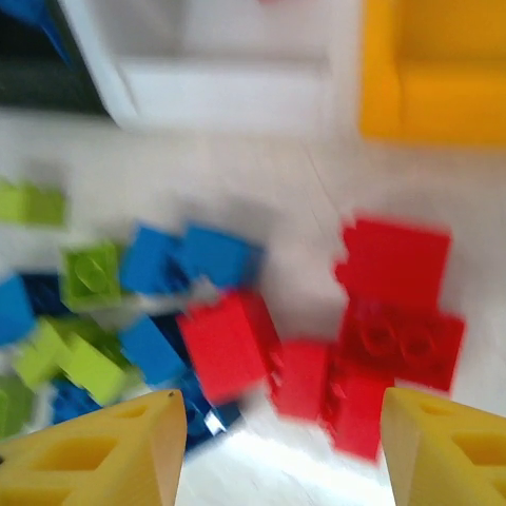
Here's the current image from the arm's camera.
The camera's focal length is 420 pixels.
Getting the blue brick at (150, 271) to the red lego at (230, 336) means moving it which way on screen, right or left?
Answer: right
Would moving the gripper ahead by 4.4 inches leave its fingertips short of the red lego at (230, 336)?
Answer: no
